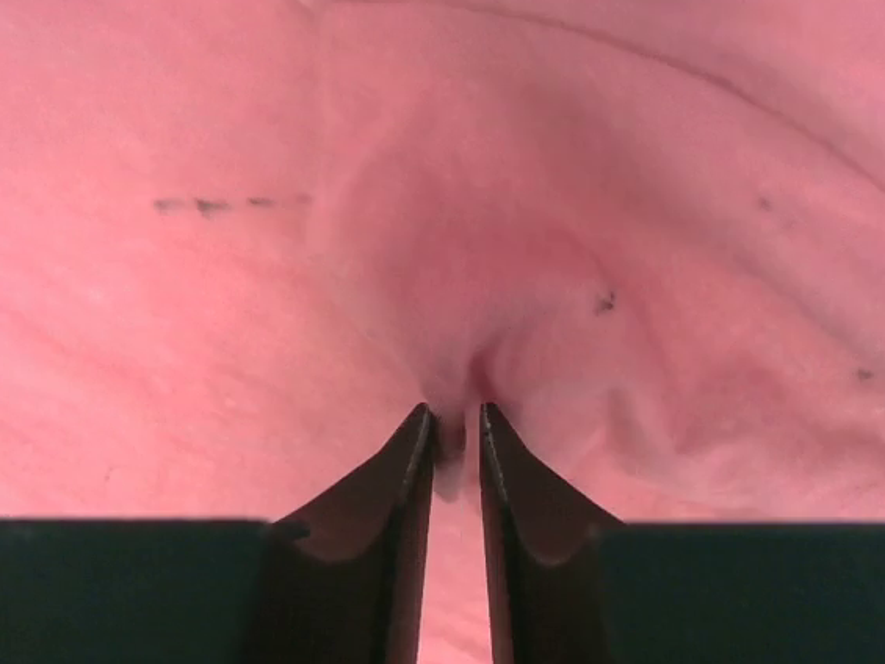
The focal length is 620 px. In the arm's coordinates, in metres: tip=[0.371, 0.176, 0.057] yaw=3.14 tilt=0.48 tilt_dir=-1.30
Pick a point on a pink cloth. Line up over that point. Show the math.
Pink cloth: pixel (636, 196)
Spot straight below the gripper: (463, 389)
Offset right in the image ≈ 0.040 m
Offset up in the image ≈ 0.050 m
Image right, in the arm's axes = (cos(yaw), sin(yaw)) = (cos(3.14), sin(3.14)) = (-1.000, 0.002)
Image up, in the arm's axes = (-sin(yaw), cos(yaw)) = (-0.002, -1.000)
Move = offset right × image right + offset up × image up = 0.040 × (-1.000, 0.002) + 0.050 × (-0.002, -1.000) = (-0.040, -0.050) m
New position = tip + move = (0.371, 0.176) + (-0.040, -0.050) = (0.331, 0.126) m
Distance to move = √((-0.040)² + (-0.050)²) = 0.064 m
Lined up before moving (within 0.02 m)? 0.064 ≥ 0.02, so no
